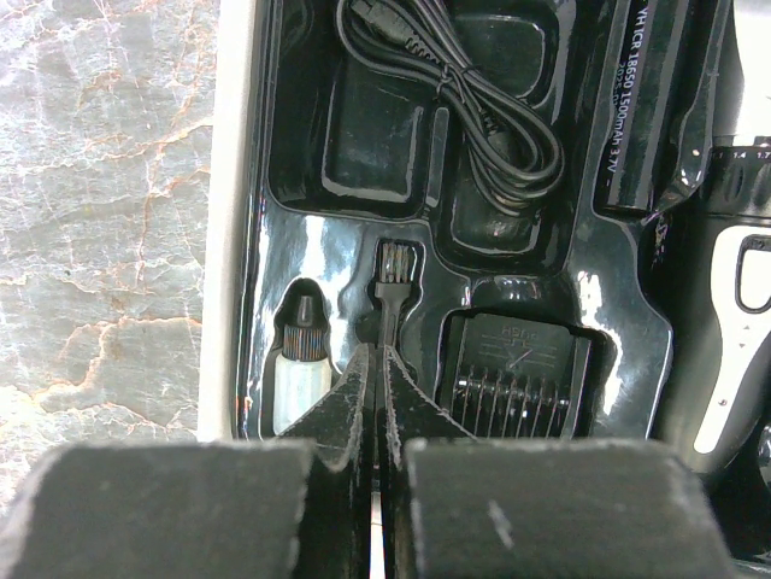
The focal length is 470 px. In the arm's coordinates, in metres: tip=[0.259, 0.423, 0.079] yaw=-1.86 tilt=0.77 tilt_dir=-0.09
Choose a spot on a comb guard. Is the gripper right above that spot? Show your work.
Comb guard: pixel (515, 380)
Going straight down, the gripper lands at: (405, 321)
Gap right in the image ≈ 0.044 m
Gap up in the image ≈ -0.012 m
Image right, in the arm's axes = (cos(yaw), sin(yaw)) = (cos(-1.86), sin(-1.86)) = (-0.285, -0.958)
Image up, in the arm's axes = (-sin(yaw), cos(yaw)) = (0.958, -0.285)
Move = gap right * image right + gap up * image up = 0.044 * (-0.285, -0.958) + (-0.012) * (0.958, -0.285) = (-0.024, -0.039) m
New position = tip + move = (0.259, 0.423) + (-0.024, -0.039) = (0.235, 0.384) m
Distance to move = sqrt((-0.024)^2 + (-0.039)^2) = 0.046 m
Lined up (within 0.02 m)? 0.046 >= 0.02, so no
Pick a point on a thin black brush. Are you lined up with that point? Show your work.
Thin black brush: pixel (390, 285)
Going straight down, the gripper lands at: (405, 321)
Gap right in the image ≈ 0.003 m
Gap up in the image ≈ 0.022 m
Image right, in the arm's axes = (cos(yaw), sin(yaw)) = (cos(-1.86), sin(-1.86)) = (-0.285, -0.958)
Image up, in the arm's axes = (-sin(yaw), cos(yaw)) = (0.958, -0.285)
Move = gap right * image right + gap up * image up = 0.003 * (-0.285, -0.958) + 0.022 * (0.958, -0.285) = (0.020, -0.009) m
New position = tip + move = (0.259, 0.423) + (0.020, -0.009) = (0.279, 0.414) m
Distance to move = sqrt(0.020^2 + (-0.009)^2) = 0.022 m
Lined up (within 0.02 m)? 0.022 >= 0.02, so no
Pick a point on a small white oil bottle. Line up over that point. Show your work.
Small white oil bottle: pixel (302, 362)
Going straight down, the gripper lands at: (405, 321)
Gap right in the image ≈ -0.030 m
Gap up in the image ≈ -0.006 m
Image right, in the arm's axes = (cos(yaw), sin(yaw)) = (cos(-1.86), sin(-1.86)) = (-0.285, -0.958)
Image up, in the arm's axes = (-sin(yaw), cos(yaw)) = (0.958, -0.285)
Move = gap right * image right + gap up * image up = -0.030 * (-0.285, -0.958) + (-0.006) * (0.958, -0.285) = (0.003, 0.030) m
New position = tip + move = (0.259, 0.423) + (0.003, 0.030) = (0.262, 0.453) m
Distance to move = sqrt(0.003^2 + 0.030^2) = 0.030 m
Lined up before moving (within 0.02 m)? 0.030 >= 0.02, so no
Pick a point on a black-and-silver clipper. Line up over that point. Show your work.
Black-and-silver clipper: pixel (734, 327)
Going straight down, the gripper lands at: (405, 321)
Gap right in the image ≈ 0.109 m
Gap up in the image ≈ 0.009 m
Image right, in the arm's axes = (cos(yaw), sin(yaw)) = (cos(-1.86), sin(-1.86)) = (-0.285, -0.958)
Image up, in the arm's axes = (-sin(yaw), cos(yaw)) = (0.958, -0.285)
Move = gap right * image right + gap up * image up = 0.109 * (-0.285, -0.958) + 0.009 * (0.958, -0.285) = (-0.022, -0.107) m
New position = tip + move = (0.259, 0.423) + (-0.022, -0.107) = (0.237, 0.316) m
Distance to move = sqrt((-0.022)^2 + (-0.107)^2) = 0.109 m
Lined up before moving (within 0.02 m)? 0.109 >= 0.02, so no
